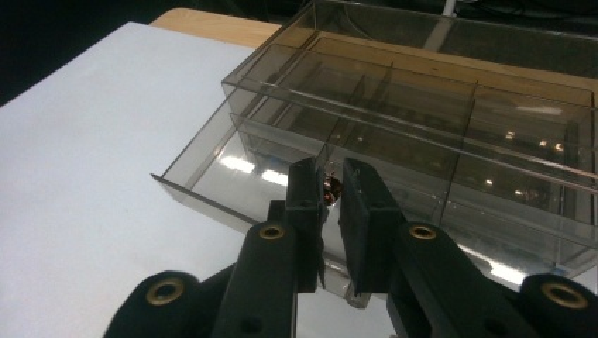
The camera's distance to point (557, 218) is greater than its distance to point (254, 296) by 9.2cm.
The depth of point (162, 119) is 35.2cm.
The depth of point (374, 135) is 18.4cm.
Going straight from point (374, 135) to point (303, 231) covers 12.2cm.
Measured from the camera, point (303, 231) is 7.7cm away.
